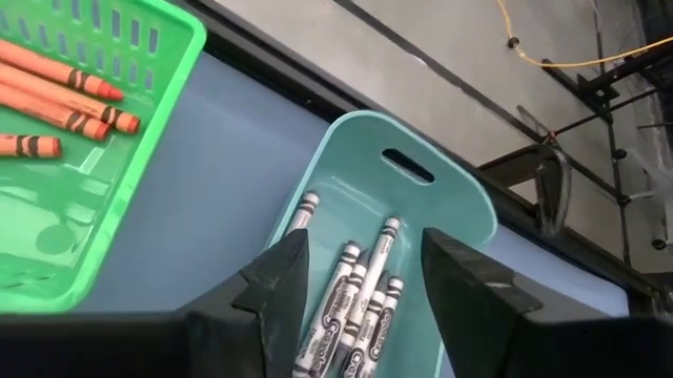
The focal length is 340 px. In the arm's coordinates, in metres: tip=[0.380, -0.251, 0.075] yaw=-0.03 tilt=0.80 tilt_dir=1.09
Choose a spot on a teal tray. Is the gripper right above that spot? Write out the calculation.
Teal tray: pixel (462, 200)
Where the gripper would land: (291, 272)
Offset right in the picture ≈ 0.078 m
Offset up in the picture ≈ 0.036 m
Picture right, in the arm's axes = (cos(yaw), sin(yaw)) = (cos(-0.03), sin(-0.03)) = (1.000, -0.030)
Picture up, in the arm's axes = (-sin(yaw), cos(yaw)) = (0.030, 1.000)
Move = offset right · picture right + offset up · picture up = 0.078 · (1.000, -0.030) + 0.036 · (0.030, 1.000) = (0.079, 0.034) m
Goal = tip + move = (0.380, -0.251) + (0.079, 0.034) = (0.459, -0.217) m
Distance to move = √(0.079² + 0.034²) = 0.086 m
Lined up (within 0.02 m)? 0.086 ≥ 0.02, so no
